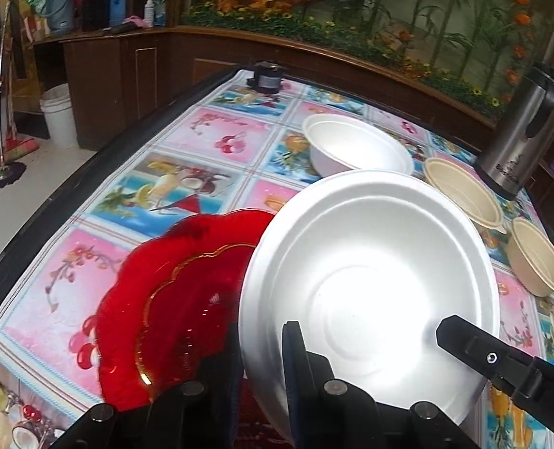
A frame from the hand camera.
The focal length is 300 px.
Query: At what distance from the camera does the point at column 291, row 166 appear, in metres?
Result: It's 0.38 m away.
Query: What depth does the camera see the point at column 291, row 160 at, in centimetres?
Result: Around 39 cm.
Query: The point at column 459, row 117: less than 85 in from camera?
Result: Yes
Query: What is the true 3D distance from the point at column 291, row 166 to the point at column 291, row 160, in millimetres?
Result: Around 14 mm, point to point.
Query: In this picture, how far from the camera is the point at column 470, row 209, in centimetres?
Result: Around 41 cm.
